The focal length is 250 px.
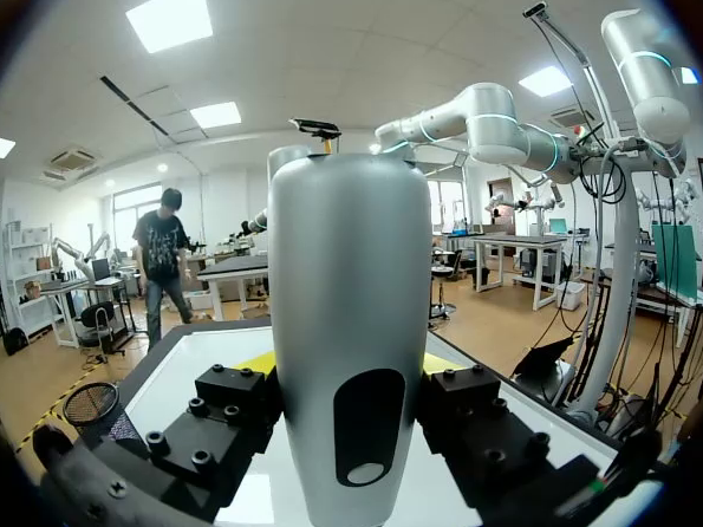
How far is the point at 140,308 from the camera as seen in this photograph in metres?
3.09

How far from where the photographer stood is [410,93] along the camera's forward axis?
2578 millimetres

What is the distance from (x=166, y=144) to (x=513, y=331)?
509.7 cm

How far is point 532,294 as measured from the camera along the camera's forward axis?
105.58 inches

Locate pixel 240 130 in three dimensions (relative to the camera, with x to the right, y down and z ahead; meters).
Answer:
(-1.672, -2.003, 3.111)

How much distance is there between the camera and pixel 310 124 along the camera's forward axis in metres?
1.40

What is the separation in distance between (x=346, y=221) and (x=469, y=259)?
173.10 inches

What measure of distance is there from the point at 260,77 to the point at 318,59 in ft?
2.11

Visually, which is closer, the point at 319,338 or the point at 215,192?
the point at 319,338

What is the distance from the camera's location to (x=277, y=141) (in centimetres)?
368.9

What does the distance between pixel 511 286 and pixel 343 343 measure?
12.872ft

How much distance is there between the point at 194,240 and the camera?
4587mm

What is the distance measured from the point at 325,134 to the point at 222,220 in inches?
162.73

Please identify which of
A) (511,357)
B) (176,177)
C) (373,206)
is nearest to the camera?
(373,206)

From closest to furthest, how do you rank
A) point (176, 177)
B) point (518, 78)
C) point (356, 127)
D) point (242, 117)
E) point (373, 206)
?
point (373, 206), point (518, 78), point (242, 117), point (356, 127), point (176, 177)

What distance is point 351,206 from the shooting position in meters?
0.07

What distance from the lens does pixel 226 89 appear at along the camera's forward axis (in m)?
1.97

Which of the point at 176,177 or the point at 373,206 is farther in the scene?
the point at 176,177

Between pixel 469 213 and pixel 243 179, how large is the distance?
199.15 inches

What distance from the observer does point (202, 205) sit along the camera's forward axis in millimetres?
4552

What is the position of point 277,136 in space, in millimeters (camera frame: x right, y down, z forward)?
(-1186, -2027, 3496)

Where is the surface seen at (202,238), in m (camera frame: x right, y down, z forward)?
(-3.171, -0.539, 4.635)

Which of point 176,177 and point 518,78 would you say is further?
point 176,177
